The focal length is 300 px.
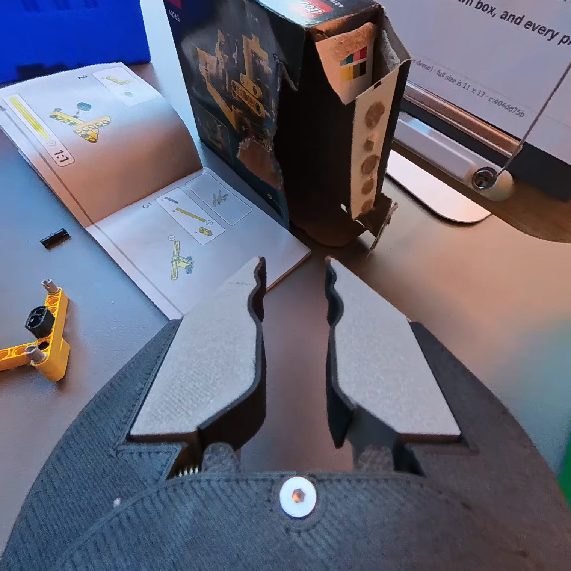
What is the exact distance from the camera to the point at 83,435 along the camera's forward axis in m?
0.06

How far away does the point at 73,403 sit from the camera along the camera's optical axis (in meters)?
0.16

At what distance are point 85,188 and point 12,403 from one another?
0.13 metres

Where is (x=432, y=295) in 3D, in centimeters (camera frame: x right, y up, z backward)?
(10.2, -0.7, -20.3)

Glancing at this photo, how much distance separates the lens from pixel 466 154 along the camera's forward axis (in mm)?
162

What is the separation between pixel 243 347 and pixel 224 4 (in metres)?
0.17

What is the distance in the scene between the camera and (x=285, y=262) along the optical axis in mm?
208

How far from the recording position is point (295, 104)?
0.500ft

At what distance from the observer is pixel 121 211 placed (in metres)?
0.22

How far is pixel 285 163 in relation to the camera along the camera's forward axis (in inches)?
7.38

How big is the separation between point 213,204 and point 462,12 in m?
0.19

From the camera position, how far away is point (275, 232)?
0.22 metres

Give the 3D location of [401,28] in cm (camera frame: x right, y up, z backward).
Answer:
(7.0, 15.5, -18.1)

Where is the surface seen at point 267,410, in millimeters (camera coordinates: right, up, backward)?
(-9, -66, -159)

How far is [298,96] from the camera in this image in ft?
0.48
